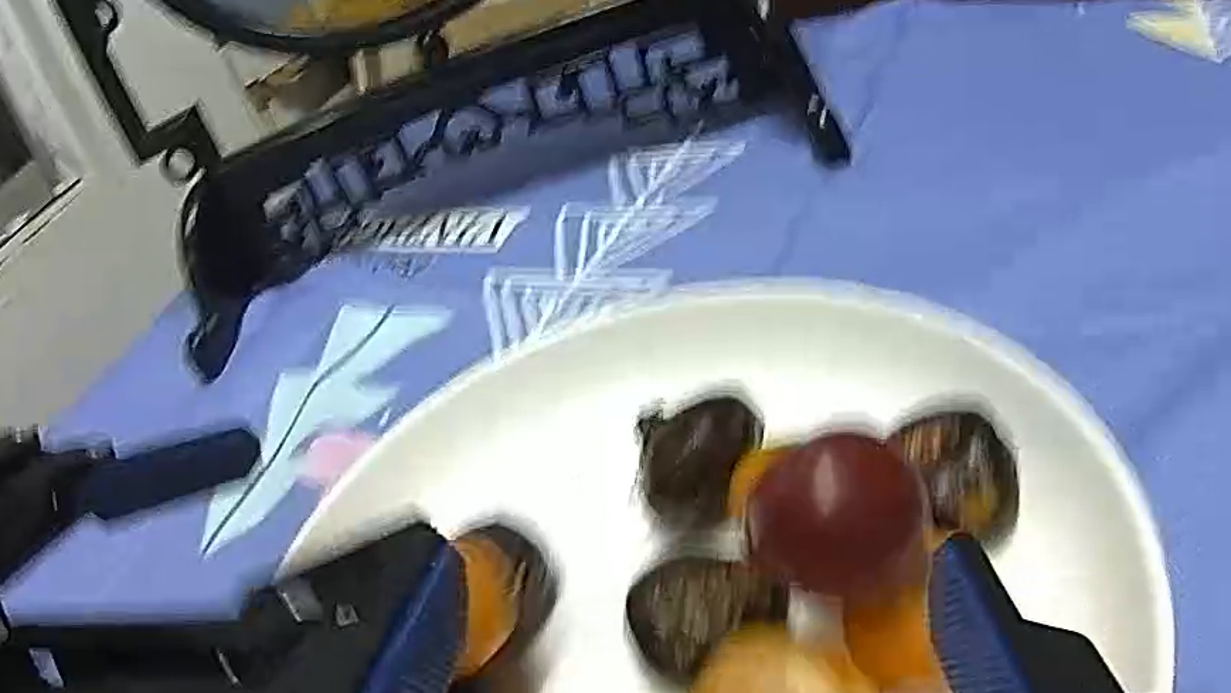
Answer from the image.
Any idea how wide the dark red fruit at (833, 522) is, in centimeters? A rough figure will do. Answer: 4 cm.
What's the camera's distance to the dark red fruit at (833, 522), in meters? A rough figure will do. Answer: 0.18 m.
